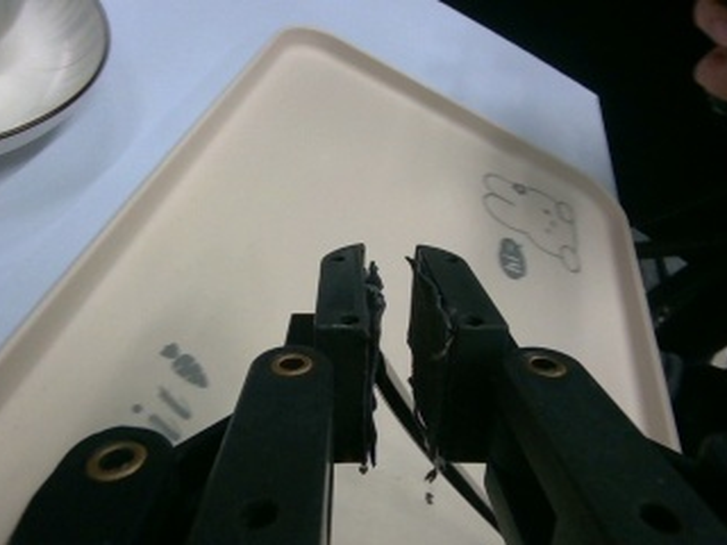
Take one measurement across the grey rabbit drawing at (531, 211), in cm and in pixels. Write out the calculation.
Physical size: about 7.4 cm
Opposite edges: (485, 179), (578, 244)
Apparent size = sqrt((578 - 485)^2 + (244 - 179)^2) = 113 px
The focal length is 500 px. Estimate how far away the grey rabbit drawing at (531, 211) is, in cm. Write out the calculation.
Distance from the camera = focal length * physical size / apparent size = 500 * 7.4 / 113 = 32.7 cm
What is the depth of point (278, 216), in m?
0.23
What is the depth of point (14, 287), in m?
0.17
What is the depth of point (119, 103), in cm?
23.7
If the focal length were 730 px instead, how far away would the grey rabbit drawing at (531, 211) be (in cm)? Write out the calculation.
Distance from the camera = focal length * physical size / apparent size = 730 * 7.4 / 113 = 47.8 cm
